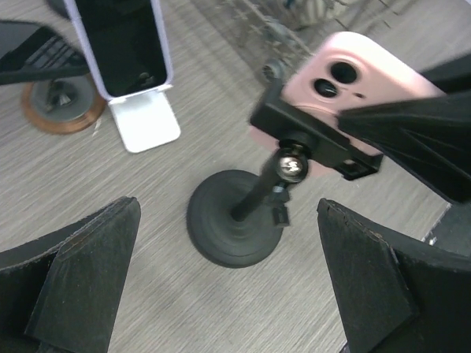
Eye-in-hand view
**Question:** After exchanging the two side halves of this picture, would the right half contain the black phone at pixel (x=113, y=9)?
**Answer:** Yes

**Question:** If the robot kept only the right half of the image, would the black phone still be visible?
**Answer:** No

